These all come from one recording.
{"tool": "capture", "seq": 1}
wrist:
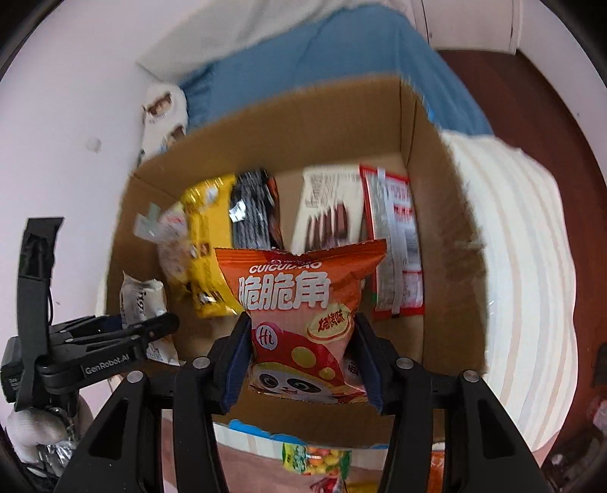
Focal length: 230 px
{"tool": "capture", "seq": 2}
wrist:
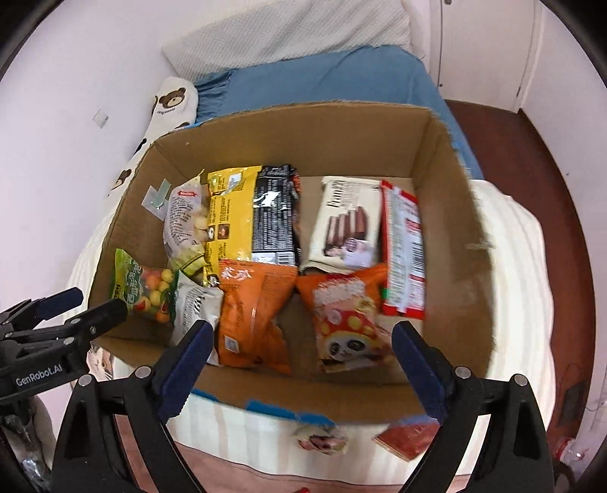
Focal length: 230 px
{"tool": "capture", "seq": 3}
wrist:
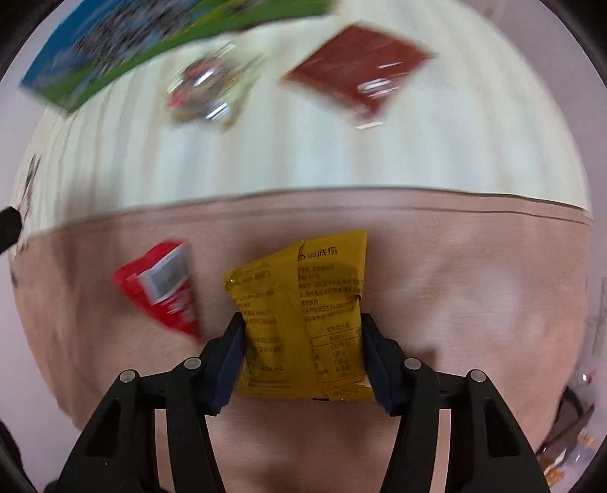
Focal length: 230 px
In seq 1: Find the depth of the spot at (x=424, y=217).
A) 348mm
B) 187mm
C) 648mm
B
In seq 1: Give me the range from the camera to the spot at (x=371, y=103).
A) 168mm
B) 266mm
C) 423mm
A
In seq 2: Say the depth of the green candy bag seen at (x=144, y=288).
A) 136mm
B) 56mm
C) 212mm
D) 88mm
C
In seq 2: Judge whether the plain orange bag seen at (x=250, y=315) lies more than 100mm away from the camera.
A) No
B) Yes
B
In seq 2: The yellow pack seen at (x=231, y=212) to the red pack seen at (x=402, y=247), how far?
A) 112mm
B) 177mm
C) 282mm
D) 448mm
B
